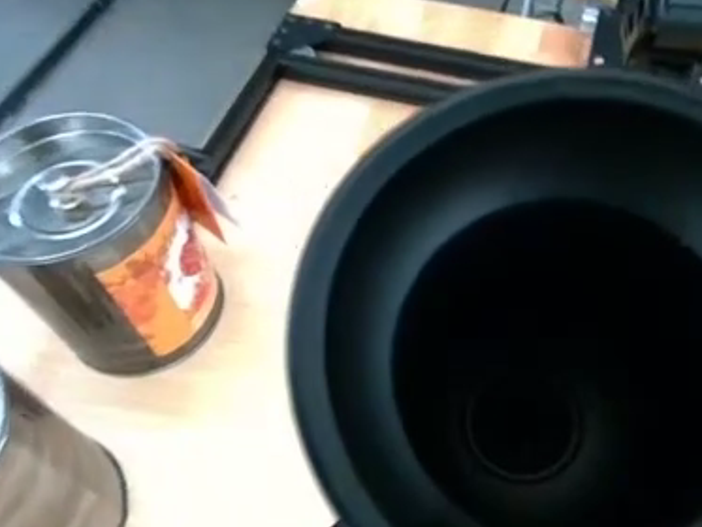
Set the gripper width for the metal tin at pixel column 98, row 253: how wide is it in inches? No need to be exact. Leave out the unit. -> 3
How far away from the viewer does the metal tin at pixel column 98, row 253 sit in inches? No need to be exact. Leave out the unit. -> 9
